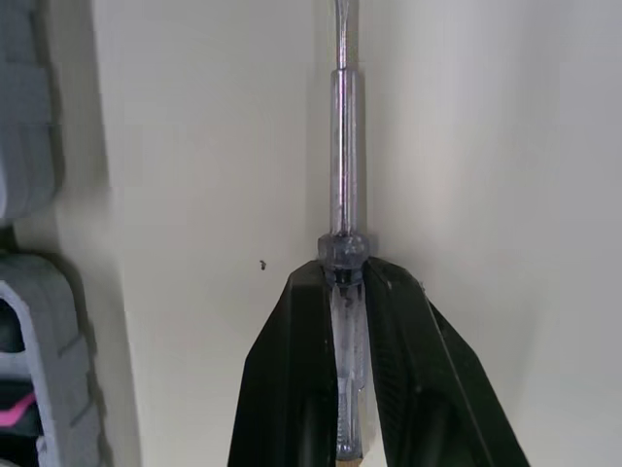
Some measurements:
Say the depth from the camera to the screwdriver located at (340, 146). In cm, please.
9.0 centimeters
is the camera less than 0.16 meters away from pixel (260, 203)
yep
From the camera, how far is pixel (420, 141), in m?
0.090 meters
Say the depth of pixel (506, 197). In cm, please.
9.2 centimeters
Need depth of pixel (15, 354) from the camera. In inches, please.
4.3 inches
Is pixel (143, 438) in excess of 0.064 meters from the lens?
yep
